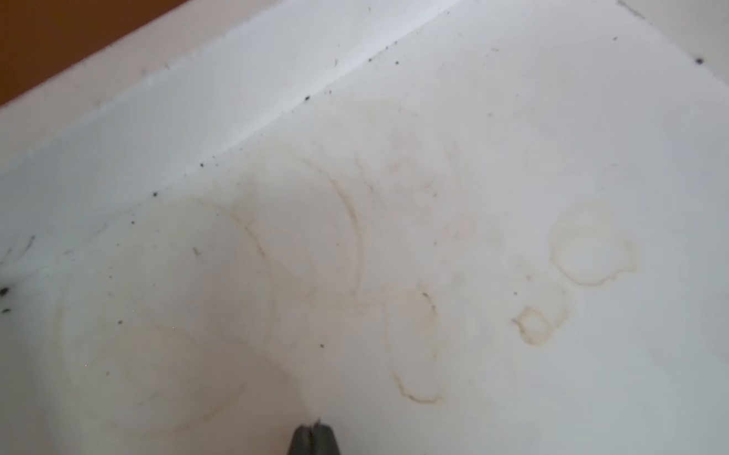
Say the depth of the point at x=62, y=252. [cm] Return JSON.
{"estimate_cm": 10.1}
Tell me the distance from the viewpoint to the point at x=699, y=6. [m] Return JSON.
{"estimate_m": 0.133}
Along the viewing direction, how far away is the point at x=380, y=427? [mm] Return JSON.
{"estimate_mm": 95}
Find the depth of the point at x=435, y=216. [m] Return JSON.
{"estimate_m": 0.115}
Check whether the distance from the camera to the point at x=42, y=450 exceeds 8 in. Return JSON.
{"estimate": false}
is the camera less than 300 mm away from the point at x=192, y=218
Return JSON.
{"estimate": true}
